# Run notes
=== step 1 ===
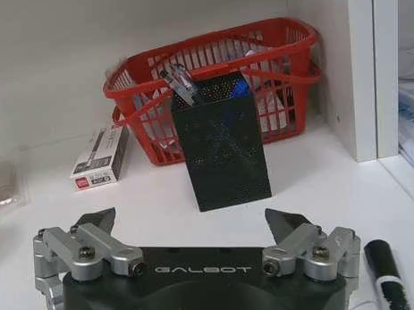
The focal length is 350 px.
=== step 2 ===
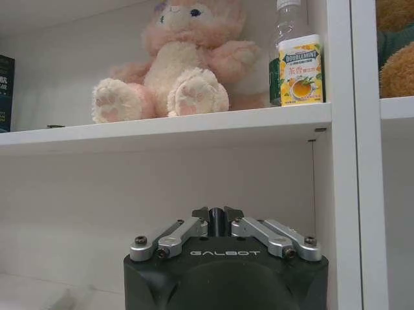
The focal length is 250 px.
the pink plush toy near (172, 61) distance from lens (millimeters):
396
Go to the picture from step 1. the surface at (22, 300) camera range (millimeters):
299
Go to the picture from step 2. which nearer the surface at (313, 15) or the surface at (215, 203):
surface at (313, 15)
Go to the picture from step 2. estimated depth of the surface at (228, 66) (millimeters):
382
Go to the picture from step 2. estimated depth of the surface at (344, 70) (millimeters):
225
